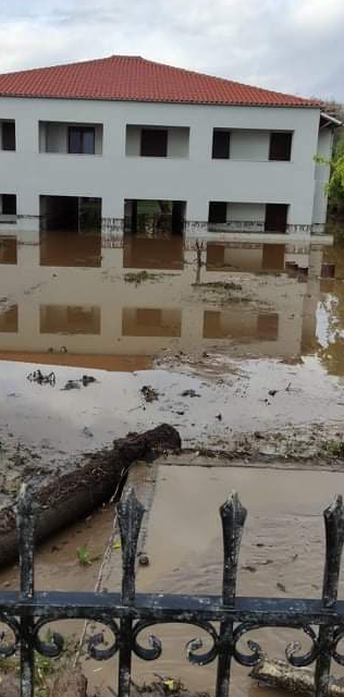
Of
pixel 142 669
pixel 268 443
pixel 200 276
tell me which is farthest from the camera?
pixel 200 276

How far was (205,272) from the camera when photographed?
64.5ft

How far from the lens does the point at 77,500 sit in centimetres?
535

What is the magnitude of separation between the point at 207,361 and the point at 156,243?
58.2 ft

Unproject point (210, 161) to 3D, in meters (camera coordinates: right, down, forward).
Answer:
(1.73, -8.34, 28.67)

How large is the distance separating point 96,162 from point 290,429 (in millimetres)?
23473

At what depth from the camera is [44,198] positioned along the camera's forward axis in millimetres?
30443

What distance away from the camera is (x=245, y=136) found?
30153 mm

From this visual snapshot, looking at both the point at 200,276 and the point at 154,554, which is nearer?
the point at 154,554

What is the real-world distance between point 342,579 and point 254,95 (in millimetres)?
28512

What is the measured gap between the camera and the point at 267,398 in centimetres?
866

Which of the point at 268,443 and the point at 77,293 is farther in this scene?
the point at 77,293

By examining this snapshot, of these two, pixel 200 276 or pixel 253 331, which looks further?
pixel 200 276

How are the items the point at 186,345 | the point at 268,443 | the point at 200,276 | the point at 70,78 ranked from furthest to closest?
the point at 70,78 > the point at 200,276 > the point at 186,345 > the point at 268,443

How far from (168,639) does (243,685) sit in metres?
0.53

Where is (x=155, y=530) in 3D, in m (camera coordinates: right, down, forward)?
(-0.13, 1.39, 5.00)

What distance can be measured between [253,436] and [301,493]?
5.17 feet

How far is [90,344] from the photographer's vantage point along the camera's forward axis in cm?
1127

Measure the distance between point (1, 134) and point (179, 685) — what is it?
30.4 metres

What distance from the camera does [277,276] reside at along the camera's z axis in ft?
64.3

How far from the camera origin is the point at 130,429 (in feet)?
24.1

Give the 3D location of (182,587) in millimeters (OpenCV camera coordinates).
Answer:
(67, 1560, 4297)

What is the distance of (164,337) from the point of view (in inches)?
469
